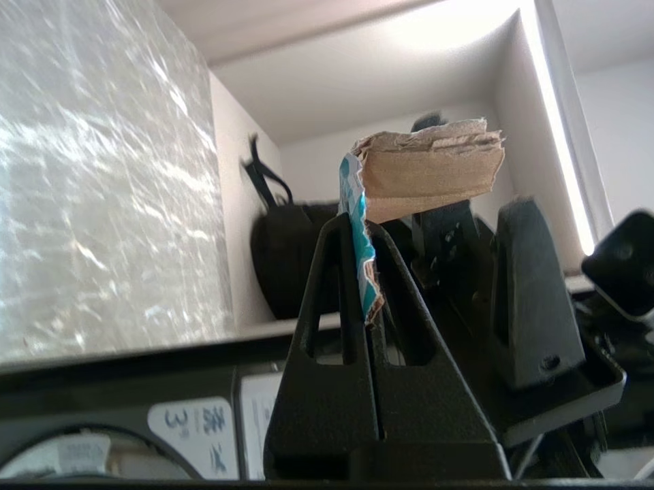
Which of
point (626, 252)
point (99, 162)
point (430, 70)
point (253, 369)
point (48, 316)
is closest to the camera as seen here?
point (626, 252)

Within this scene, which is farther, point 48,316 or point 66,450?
point 66,450

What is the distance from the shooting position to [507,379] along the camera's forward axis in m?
0.165

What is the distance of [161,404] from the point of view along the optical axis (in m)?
0.714

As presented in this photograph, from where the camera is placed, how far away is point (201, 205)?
796 mm

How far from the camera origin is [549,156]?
792mm

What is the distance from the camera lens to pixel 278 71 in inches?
34.06

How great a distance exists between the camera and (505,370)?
166 mm

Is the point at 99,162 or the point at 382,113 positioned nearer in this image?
the point at 99,162

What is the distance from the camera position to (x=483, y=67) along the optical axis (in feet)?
3.090

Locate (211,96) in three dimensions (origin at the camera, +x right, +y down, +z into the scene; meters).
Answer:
(-0.235, -0.302, 0.901)

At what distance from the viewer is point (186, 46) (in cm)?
76.8

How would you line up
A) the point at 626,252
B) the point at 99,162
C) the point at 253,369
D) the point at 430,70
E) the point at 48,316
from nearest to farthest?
1. the point at 626,252
2. the point at 48,316
3. the point at 99,162
4. the point at 253,369
5. the point at 430,70

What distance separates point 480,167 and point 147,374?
755 mm

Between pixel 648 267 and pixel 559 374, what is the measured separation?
3.29 inches

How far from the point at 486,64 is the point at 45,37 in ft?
2.619

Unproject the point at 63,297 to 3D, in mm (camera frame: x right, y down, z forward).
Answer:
(-255, 50, 420)

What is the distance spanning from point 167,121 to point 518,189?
724 mm

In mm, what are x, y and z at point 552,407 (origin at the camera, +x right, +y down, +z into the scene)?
(79, 57, 157)

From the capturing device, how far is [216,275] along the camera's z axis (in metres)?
0.784

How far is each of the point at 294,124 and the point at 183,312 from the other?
23.53 inches

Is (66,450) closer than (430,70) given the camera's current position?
Yes
